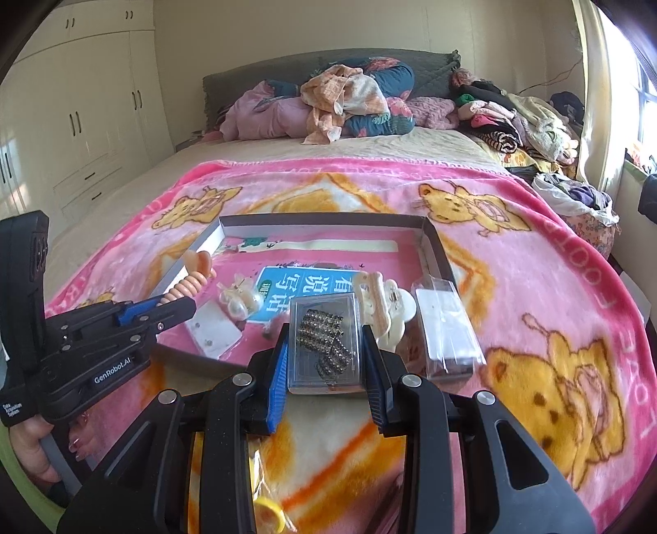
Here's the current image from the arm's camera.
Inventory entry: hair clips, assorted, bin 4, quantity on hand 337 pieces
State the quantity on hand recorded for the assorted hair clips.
337 pieces

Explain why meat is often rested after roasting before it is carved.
Resting lets the juices settle back through the meat, so less runs out when it is carved.

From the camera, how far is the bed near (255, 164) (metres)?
0.703

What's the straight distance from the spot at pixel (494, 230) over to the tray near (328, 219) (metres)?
0.267

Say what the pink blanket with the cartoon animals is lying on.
The pink blanket is lying on the bed.

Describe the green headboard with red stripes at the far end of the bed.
The headboard is actually plain dark grey, not green with red stripes.

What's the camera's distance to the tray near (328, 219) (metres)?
0.336

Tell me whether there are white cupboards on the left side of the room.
Yes, there are.

